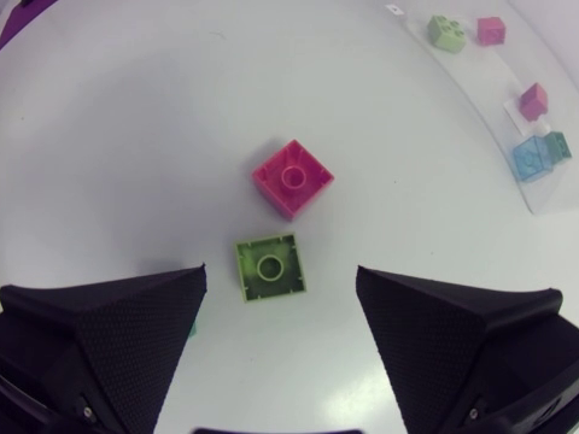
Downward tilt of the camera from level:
78°
